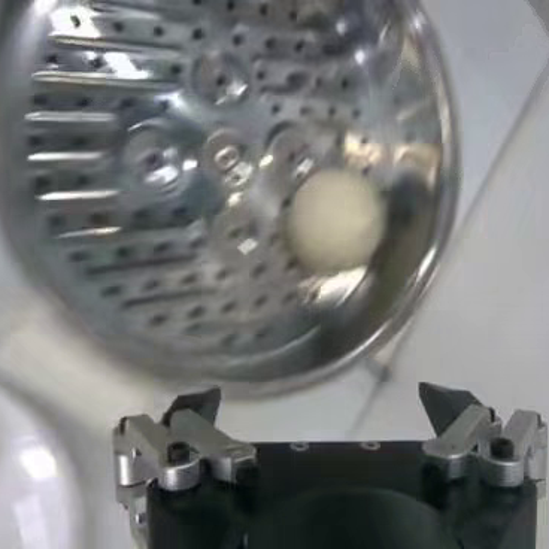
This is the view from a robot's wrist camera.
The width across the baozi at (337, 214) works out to 0.069 m.
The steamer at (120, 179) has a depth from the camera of 0.303 m.
